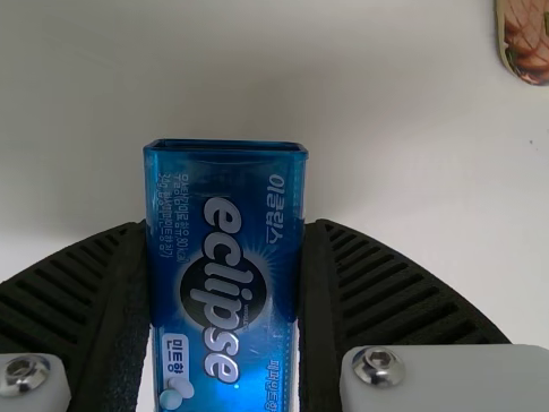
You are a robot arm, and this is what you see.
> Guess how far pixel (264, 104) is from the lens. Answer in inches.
5.7
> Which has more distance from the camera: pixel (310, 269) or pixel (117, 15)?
pixel (117, 15)
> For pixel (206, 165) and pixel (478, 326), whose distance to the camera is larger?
pixel (206, 165)
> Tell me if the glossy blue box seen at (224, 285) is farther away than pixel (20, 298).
Yes.
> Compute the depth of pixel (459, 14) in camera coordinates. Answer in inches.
6.0
